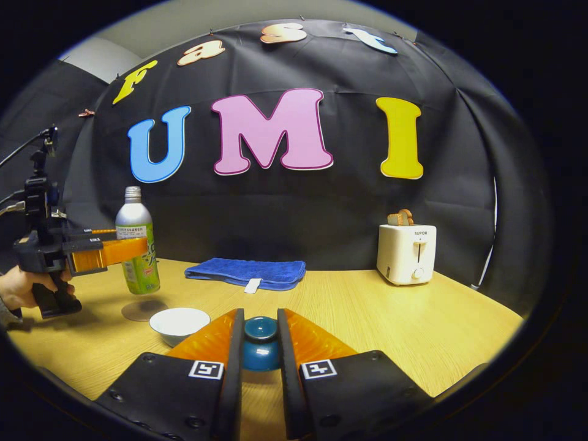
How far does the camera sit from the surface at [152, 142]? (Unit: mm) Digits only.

640

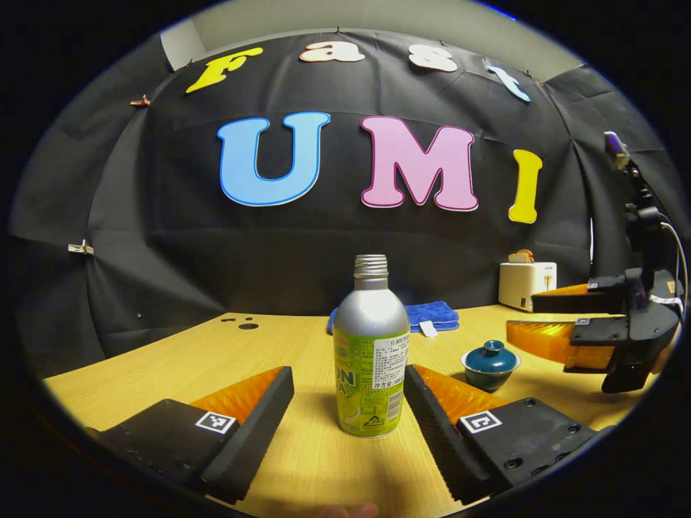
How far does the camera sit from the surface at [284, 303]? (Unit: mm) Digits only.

585

